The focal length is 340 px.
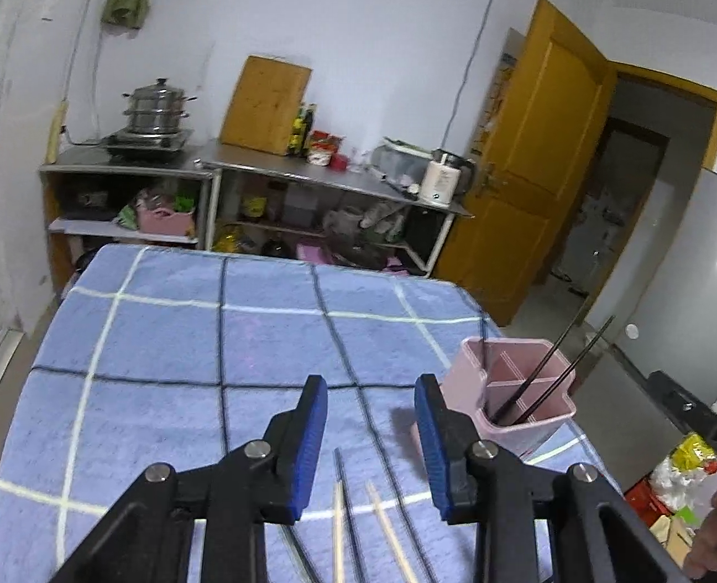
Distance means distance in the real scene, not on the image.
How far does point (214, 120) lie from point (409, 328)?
1.371m

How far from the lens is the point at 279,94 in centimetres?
131.5

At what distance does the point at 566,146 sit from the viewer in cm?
151.9

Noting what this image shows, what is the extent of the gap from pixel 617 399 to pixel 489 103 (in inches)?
64.58

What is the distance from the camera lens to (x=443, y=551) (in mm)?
247

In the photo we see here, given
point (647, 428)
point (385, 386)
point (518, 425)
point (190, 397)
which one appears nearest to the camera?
point (518, 425)

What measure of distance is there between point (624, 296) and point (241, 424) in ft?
10.287

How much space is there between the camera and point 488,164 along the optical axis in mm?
1463

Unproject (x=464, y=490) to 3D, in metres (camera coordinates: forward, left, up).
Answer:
(0.063, -0.023, -0.044)

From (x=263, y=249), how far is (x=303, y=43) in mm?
1038

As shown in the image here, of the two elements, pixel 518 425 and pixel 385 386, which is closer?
pixel 518 425

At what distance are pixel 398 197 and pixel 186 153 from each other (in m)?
0.867

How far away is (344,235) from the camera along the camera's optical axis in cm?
162.3

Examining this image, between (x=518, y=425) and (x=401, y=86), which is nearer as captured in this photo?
(x=518, y=425)

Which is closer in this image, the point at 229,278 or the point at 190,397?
the point at 190,397

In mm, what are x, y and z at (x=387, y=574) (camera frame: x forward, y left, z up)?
(219, -23, -246)

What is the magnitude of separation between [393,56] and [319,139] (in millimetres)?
579

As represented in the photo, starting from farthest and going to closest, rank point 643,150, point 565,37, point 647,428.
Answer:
1. point 643,150
2. point 565,37
3. point 647,428

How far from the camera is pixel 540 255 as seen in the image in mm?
1937

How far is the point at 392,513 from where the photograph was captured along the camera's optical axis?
10.94 inches

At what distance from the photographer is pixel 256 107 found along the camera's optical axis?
4.332 ft

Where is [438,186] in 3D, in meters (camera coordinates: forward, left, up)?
(1.363, -0.333, 0.445)

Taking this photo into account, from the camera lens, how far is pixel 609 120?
2365mm
